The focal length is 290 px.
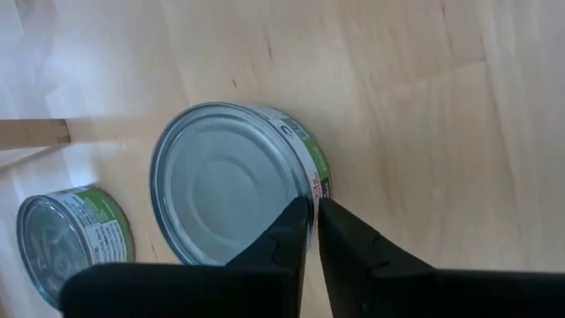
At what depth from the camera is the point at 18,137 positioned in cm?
19.2

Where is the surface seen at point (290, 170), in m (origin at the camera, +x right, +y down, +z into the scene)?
(0.002, 0.003, 0.105)

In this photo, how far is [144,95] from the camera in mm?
173

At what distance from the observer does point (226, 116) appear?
4.38 inches

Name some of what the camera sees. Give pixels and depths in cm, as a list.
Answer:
- silver-lid can (231,184): 11.8 cm

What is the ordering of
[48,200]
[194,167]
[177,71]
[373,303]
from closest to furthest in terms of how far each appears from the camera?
1. [373,303]
2. [194,167]
3. [177,71]
4. [48,200]

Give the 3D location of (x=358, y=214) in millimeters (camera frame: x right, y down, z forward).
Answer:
(33, 23, 127)

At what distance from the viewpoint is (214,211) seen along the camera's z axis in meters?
0.125

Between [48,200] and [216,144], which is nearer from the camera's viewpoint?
[216,144]

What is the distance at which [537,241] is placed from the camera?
101 mm

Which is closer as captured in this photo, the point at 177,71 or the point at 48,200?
the point at 177,71

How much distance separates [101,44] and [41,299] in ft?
0.845

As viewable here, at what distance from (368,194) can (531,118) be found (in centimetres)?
6.2

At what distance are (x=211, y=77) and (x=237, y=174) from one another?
0.063 metres

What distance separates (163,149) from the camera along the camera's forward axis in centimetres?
12.7

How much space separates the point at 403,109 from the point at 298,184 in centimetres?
5.2

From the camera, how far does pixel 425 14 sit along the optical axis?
0.104 metres

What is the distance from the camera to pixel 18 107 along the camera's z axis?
241 mm
